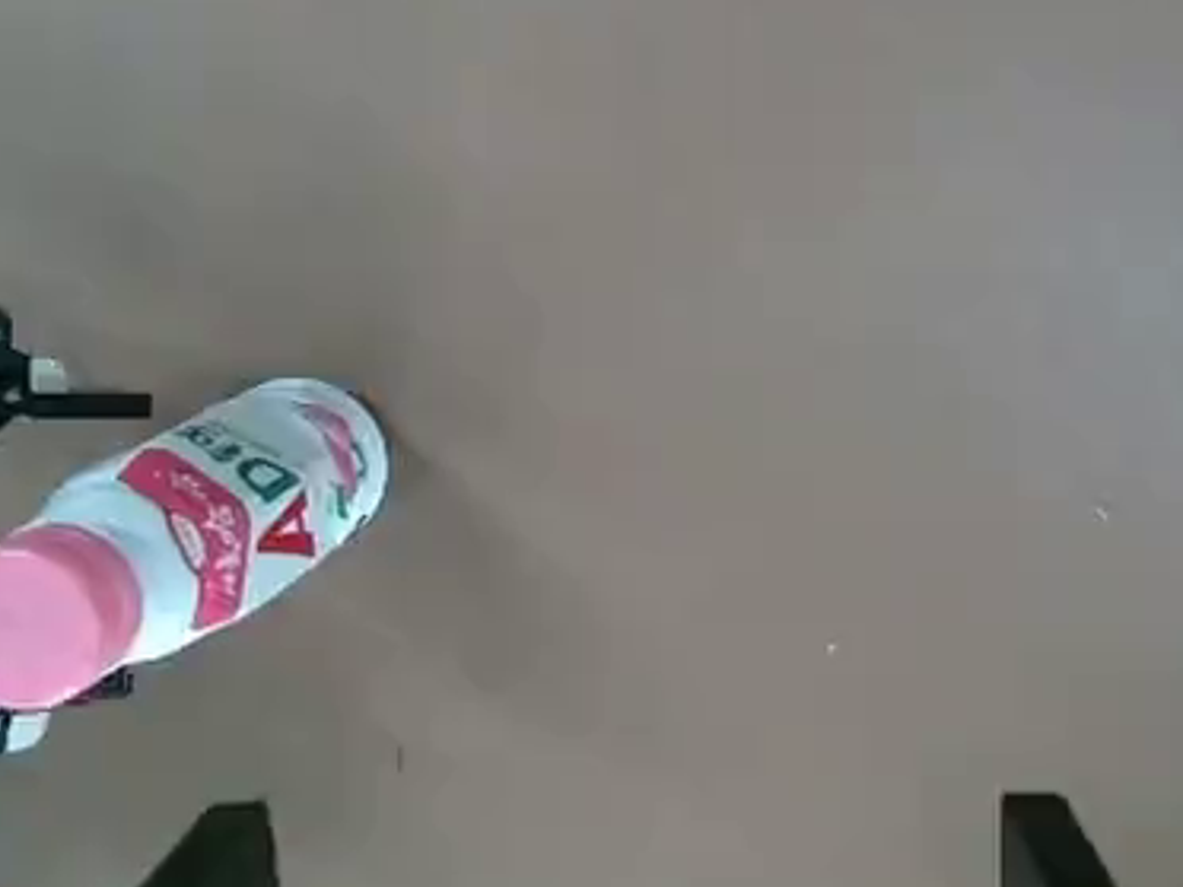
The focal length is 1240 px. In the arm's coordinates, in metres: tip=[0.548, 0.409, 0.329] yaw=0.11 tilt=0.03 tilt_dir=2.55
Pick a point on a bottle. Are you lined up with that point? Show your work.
Bottle: pixel (221, 507)
Spot straight below the gripper: (715, 437)
Error right in the picture: about -0.128 m
Error up in the picture: about 0.003 m
Picture right, in the arm's axes = (cos(yaw), sin(yaw)) = (cos(0.11), sin(0.11)) = (0.994, 0.110)
Picture up, in the arm's axes = (-sin(yaw), cos(yaw)) = (-0.110, 0.994)
Move = error right * picture right + error up * picture up = -0.128 * (0.994, 0.110) + 0.003 * (-0.110, 0.994) = (-0.128, -0.011) m
New position = tip + move = (0.548, 0.409) + (-0.128, -0.011) = (0.420, 0.398) m
Length of the move = sqrt((-0.128)^2 + (-0.011)^2) = 0.128 m
Lined up (within 0.02 m)? 0.128 >= 0.02, so no
